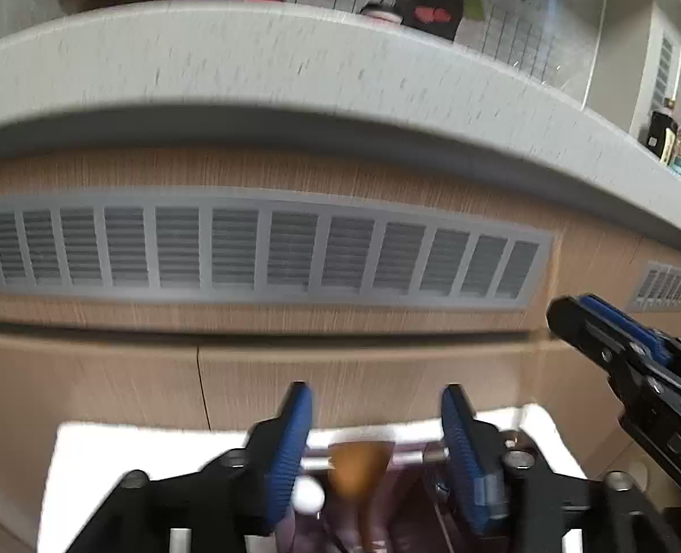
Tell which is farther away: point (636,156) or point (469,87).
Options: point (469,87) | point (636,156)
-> point (636,156)
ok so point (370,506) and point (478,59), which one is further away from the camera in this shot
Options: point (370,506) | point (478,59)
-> point (370,506)
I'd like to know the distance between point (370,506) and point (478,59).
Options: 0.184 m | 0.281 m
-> 0.281 m
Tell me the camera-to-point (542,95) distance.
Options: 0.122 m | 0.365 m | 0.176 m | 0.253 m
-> 0.176 m
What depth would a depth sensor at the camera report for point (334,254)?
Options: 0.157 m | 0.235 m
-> 0.235 m
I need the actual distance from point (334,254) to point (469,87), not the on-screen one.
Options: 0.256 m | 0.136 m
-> 0.136 m
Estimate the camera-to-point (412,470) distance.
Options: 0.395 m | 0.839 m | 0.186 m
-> 0.186 m
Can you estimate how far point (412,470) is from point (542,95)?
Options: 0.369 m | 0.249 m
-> 0.249 m
